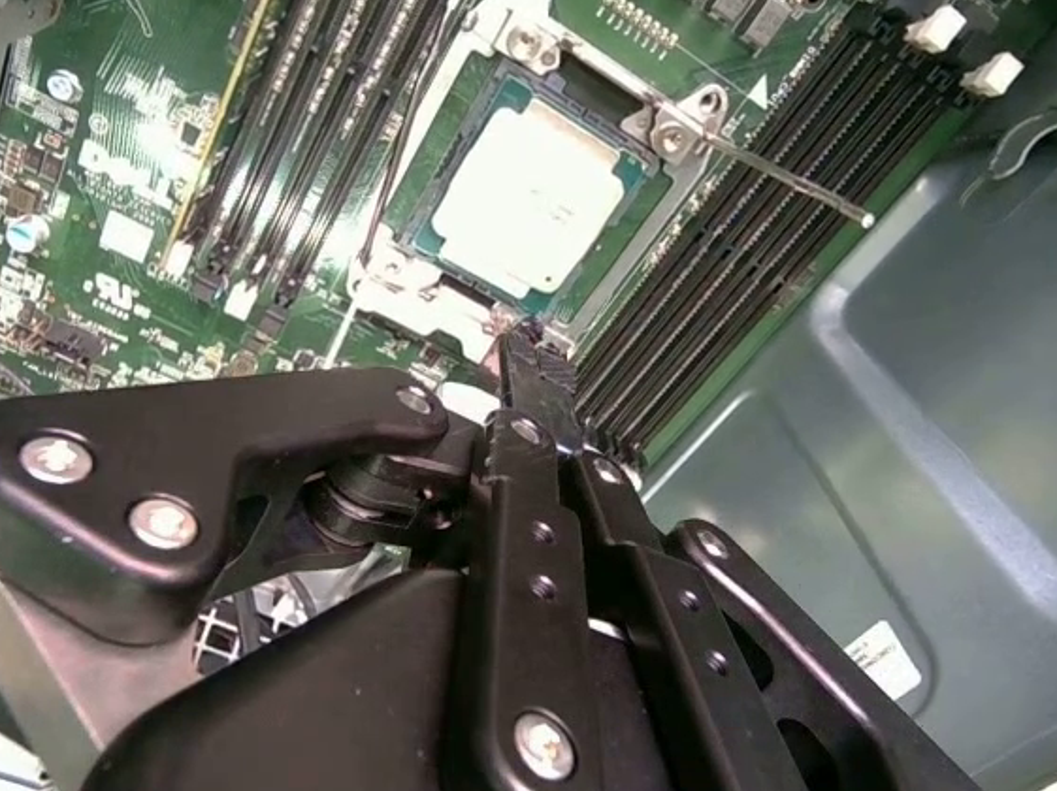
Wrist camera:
object width the cpu = 1.7 in
the cpu z-depth = 8.0 in
